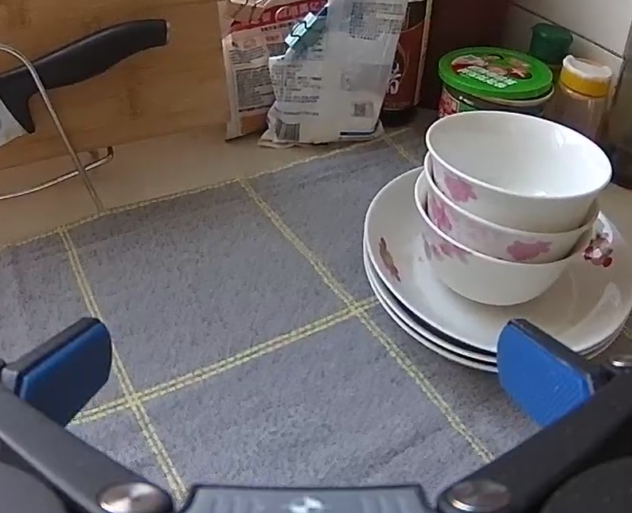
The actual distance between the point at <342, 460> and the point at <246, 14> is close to 378 mm.
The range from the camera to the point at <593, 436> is 76 mm.
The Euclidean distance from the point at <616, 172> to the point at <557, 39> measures 137 mm.
